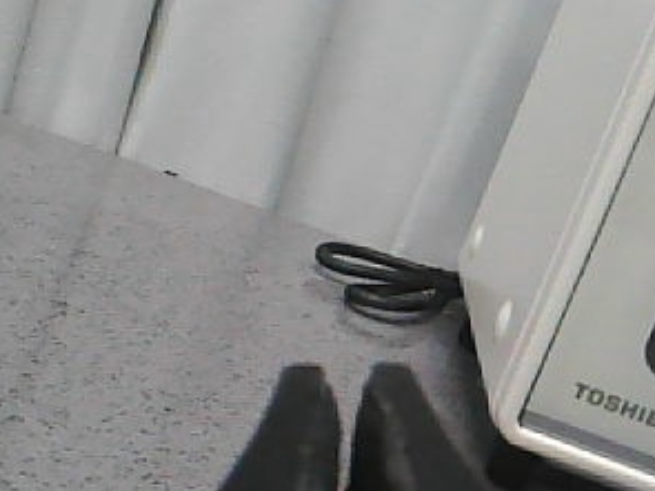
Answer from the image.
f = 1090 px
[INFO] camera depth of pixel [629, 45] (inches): 16.1
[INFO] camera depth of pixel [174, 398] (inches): 16.7
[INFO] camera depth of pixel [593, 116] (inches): 16.7
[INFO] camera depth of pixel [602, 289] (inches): 16.0
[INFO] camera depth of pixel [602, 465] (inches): 16.3
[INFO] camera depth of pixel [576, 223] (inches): 15.9
